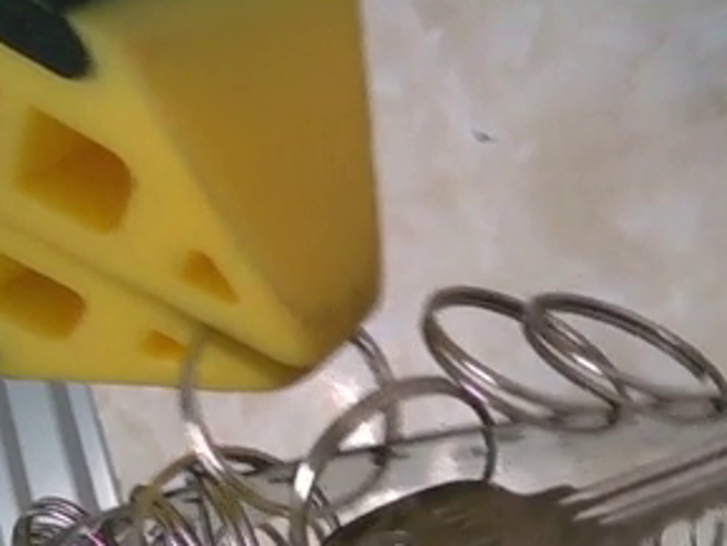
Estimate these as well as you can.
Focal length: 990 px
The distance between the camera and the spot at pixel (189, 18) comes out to 7.9 cm.
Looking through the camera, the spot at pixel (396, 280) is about 32.2 cm away.
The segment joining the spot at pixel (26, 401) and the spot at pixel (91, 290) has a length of 32.1 cm.
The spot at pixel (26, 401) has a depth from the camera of 39.1 cm.
